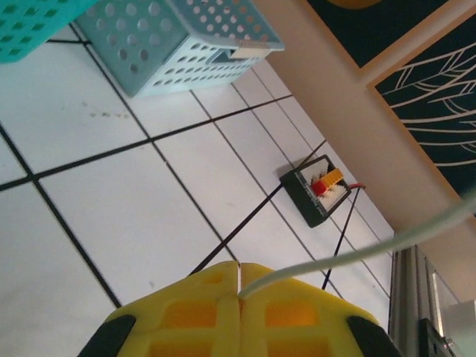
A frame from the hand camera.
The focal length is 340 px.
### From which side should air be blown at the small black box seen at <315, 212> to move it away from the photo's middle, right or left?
left

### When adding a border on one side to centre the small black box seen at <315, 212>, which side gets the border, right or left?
right

